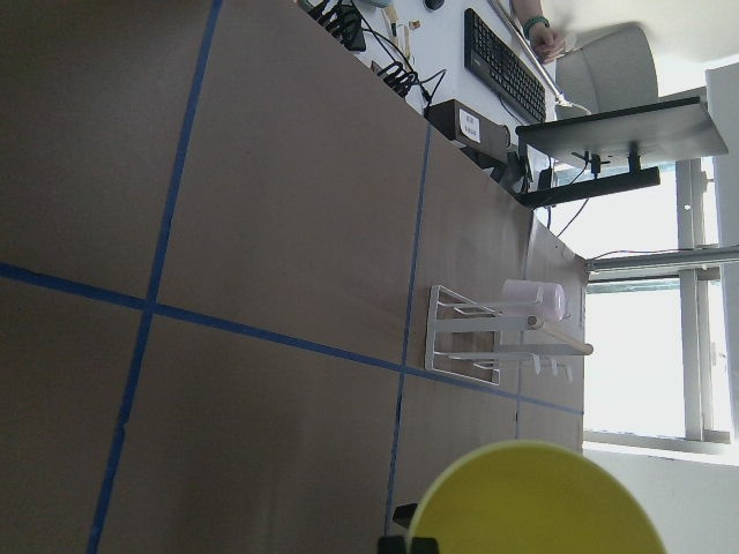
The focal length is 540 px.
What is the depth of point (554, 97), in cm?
167.2
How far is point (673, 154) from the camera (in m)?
1.172
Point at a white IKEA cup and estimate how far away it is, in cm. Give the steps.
Position in the image: (516, 291)
Edge pixels: (503, 297), (565, 302)
Size in pixels = √((565 - 503)² + (302 - 297)²) = 62 px
Actual size ≈ 9.4 cm
Depth = focal length · actual size / size in pixels = 540 · 9.4 / 62 = 81.9 cm
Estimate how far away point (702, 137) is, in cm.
105.6
